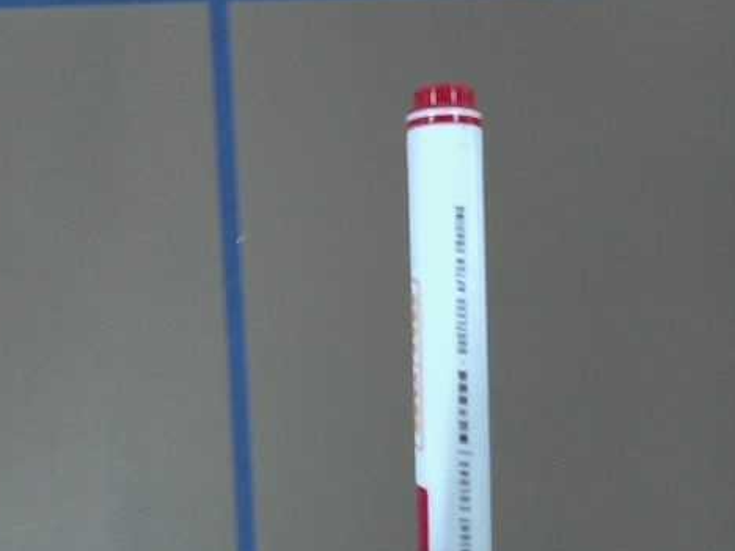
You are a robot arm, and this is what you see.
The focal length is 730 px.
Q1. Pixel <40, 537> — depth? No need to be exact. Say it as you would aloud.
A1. Forty-three centimetres.

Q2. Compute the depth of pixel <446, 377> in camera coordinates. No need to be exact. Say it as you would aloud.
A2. Fourteen centimetres.

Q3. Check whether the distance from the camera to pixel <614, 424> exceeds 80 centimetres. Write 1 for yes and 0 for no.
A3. 0

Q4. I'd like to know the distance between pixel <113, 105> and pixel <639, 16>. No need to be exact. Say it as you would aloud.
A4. Twenty-seven centimetres.

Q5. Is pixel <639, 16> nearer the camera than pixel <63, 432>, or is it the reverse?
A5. Pixel <639, 16>.

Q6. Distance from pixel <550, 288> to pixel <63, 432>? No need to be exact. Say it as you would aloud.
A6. Twenty-eight centimetres.

